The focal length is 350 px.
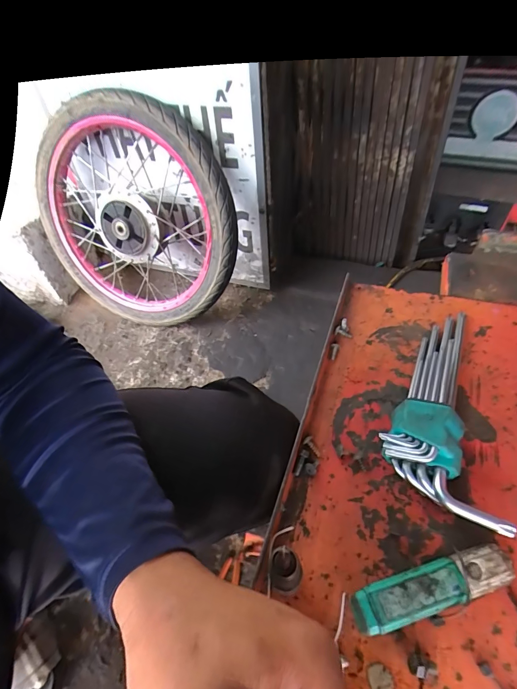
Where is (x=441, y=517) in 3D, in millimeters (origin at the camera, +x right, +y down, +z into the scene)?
(134, 127, 255)

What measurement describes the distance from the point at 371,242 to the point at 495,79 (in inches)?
18.93

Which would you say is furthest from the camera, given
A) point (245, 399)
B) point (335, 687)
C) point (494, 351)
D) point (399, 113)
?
point (399, 113)

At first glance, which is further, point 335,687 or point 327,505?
point 327,505

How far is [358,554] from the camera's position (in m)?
0.246

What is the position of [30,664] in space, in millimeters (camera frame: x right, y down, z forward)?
(-337, 473, 514)

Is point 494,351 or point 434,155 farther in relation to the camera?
point 434,155

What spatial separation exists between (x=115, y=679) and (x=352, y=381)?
60.2 cm

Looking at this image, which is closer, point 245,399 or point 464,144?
point 245,399

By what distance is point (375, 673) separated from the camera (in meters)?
0.206

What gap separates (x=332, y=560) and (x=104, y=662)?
0.544 m

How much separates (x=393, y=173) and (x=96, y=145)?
2.425ft

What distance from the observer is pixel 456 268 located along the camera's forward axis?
0.447 meters

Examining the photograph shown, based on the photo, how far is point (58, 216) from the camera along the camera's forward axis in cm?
89.0

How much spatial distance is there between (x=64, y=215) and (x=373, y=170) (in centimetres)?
80.8

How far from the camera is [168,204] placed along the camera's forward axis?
853 millimetres

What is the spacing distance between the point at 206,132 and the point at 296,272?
1.657 feet

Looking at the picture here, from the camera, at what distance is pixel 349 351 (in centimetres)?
36.4

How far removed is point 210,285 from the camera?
0.827 m

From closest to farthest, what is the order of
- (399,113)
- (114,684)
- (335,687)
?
(335,687), (114,684), (399,113)

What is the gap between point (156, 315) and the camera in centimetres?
94.0

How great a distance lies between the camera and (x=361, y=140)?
827mm

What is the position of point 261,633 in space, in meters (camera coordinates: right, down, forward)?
(0.001, 0.117, 0.141)
